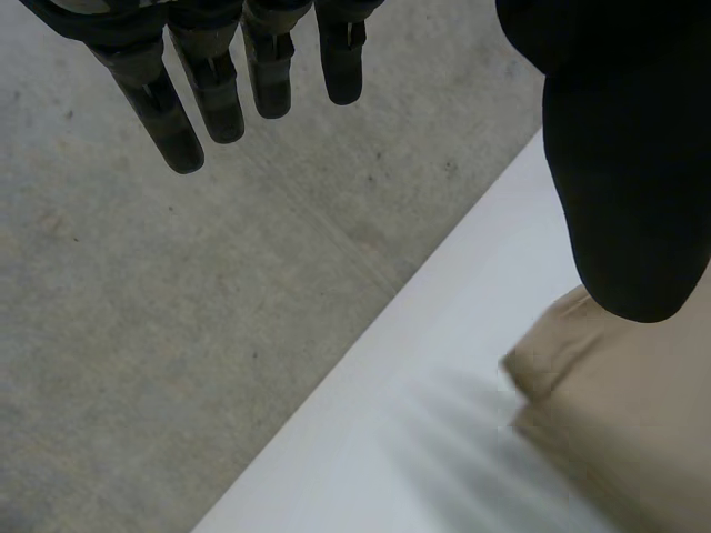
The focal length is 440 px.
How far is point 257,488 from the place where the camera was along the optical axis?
545 millimetres

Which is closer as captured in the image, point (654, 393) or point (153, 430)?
point (654, 393)

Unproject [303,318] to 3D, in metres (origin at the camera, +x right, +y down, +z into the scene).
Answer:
(-0.077, 0.070, 0.640)

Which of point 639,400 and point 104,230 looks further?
point 104,230

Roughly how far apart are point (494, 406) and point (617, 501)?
4.37 inches

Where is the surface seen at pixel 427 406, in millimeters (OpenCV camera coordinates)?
(62, 120, 381)

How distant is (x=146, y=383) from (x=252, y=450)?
0.175m

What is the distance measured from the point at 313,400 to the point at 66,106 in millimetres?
505

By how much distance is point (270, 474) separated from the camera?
1.784 feet

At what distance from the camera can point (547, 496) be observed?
23.3cm

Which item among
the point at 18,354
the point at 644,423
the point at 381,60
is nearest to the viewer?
the point at 644,423

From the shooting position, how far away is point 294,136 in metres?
0.634

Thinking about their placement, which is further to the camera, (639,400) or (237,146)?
(237,146)

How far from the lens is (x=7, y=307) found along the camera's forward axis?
53.6 cm

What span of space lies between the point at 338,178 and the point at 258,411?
0.360 m

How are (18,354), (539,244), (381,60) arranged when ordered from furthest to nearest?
1. (381,60)
2. (18,354)
3. (539,244)

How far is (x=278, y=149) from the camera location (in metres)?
0.627

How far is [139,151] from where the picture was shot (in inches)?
22.67

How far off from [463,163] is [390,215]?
0.156 metres

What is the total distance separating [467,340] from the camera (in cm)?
41.1

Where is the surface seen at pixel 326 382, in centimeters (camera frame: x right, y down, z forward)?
(-4.4, 16.2, 62.9)

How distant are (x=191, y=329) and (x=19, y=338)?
20.3 centimetres

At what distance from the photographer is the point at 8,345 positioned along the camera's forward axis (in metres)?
0.537
